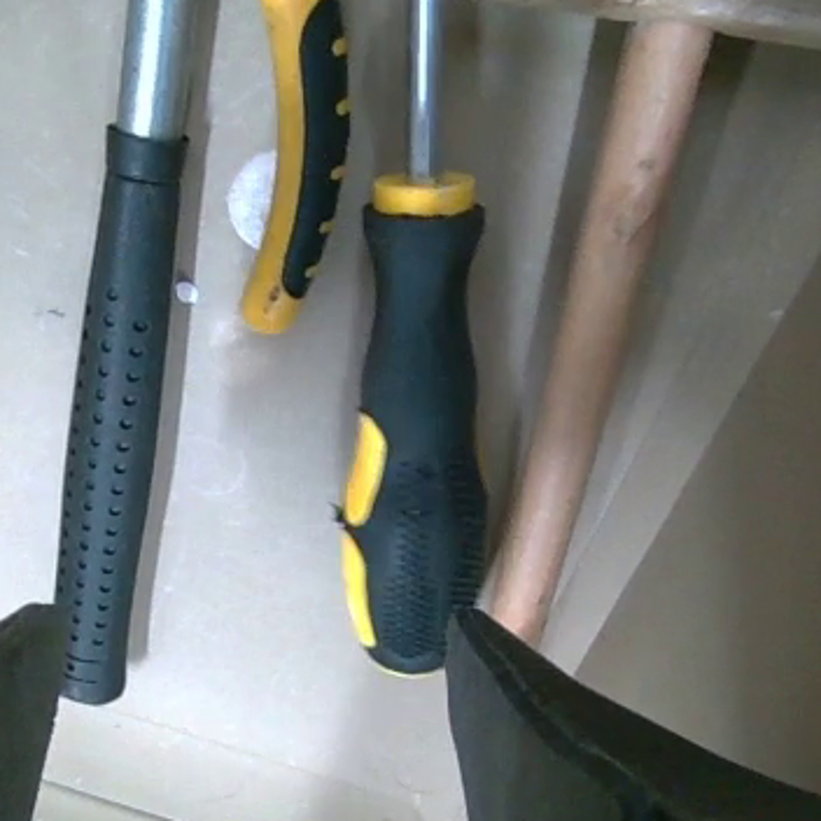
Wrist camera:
To get the handle located at (124, 334) to the horizontal middle of the wrist-camera image, which way does it need to be moved sideways? Right
Is the handle located at (124, 334) less wide than 0.7 cm? Answer yes or no. No
